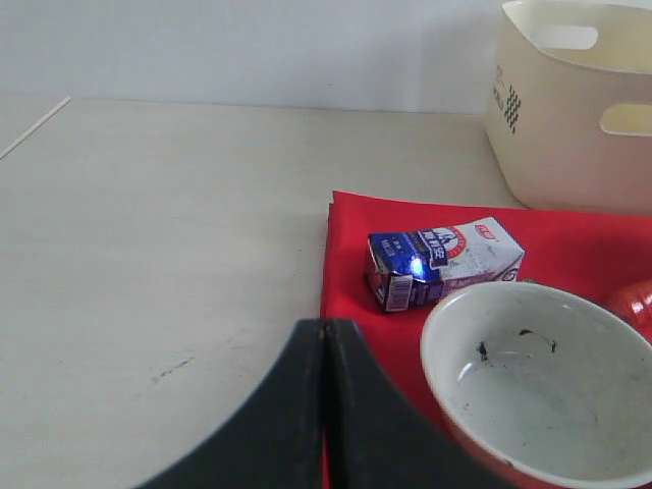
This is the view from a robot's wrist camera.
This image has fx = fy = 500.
How much further along its pointing direction must the tool tip go to reach the level of the white ceramic bowl at pixel (535, 378)? Answer in a sentence.

Along the tool axis, the white ceramic bowl at pixel (535, 378) sits beyond the tool tip by 156 mm.

How much further along its pointing direction must the tool tip go to reach the level of the milk carton at pixel (443, 263)? Answer in a sentence.

Along the tool axis, the milk carton at pixel (443, 263) sits beyond the tool tip by 212 mm.

Looking at the image, is the white ceramic bowl at pixel (535, 378) situated on the gripper's left or right? Answer in a sentence.

Relative to my fingers, the white ceramic bowl at pixel (535, 378) is on my right.

How far is the milk carton at pixel (443, 263) displaced sideways from the gripper fingers? Answer in a sentence.

The left/right gap between the gripper fingers and the milk carton at pixel (443, 263) measures 81 mm right.

To aim the TCP right at the white ceramic bowl at pixel (535, 378), is that up or down in the image? Answer in a sentence.

Per the wrist feed, pointing the jaws at the white ceramic bowl at pixel (535, 378) needs a move down.

